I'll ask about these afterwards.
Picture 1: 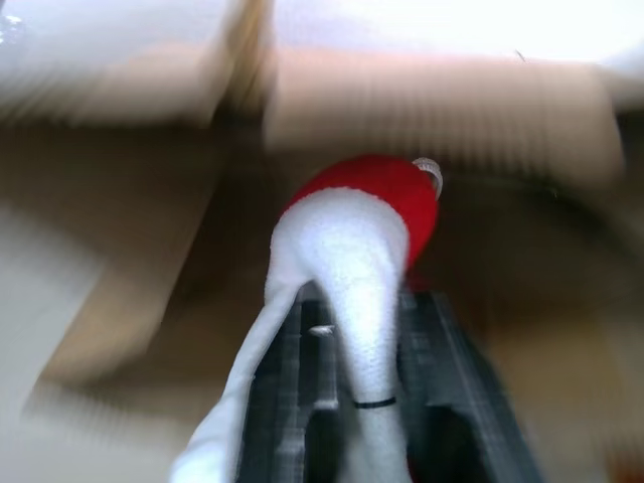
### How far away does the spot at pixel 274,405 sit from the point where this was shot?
6.0 centimetres

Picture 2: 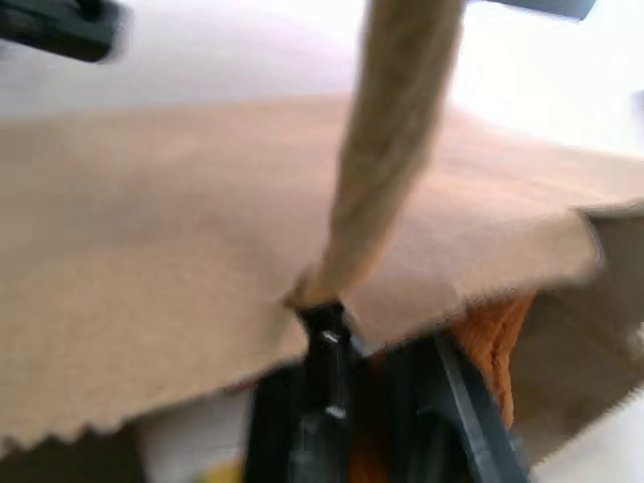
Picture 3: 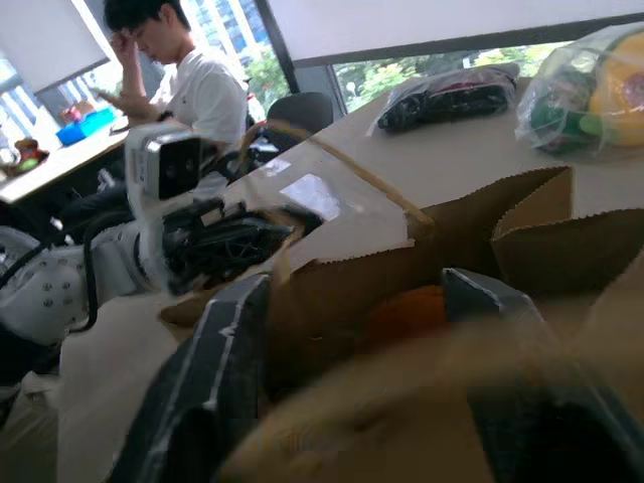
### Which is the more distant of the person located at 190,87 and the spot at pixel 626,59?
the person located at 190,87

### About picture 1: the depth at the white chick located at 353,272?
7.5 centimetres

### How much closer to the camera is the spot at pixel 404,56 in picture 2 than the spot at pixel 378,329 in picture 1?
2.1 centimetres

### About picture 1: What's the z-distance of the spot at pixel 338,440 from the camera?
6.3 centimetres

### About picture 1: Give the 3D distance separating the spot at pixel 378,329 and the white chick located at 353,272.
1.2 centimetres

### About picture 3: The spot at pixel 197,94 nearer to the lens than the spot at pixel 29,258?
no

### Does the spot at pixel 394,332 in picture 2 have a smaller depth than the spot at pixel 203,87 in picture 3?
yes

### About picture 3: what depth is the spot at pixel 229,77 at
107.8 centimetres

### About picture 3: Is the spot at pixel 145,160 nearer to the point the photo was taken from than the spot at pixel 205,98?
yes

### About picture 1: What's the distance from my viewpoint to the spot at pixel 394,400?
6.7 centimetres

